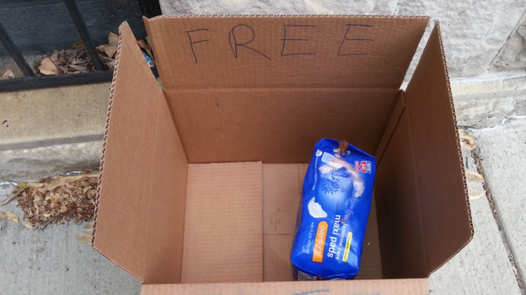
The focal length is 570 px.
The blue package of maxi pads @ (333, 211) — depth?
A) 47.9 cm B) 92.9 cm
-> B) 92.9 cm
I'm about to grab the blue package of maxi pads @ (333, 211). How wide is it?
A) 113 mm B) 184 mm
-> A) 113 mm
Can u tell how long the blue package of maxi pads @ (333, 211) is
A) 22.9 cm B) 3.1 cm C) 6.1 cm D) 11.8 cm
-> A) 22.9 cm
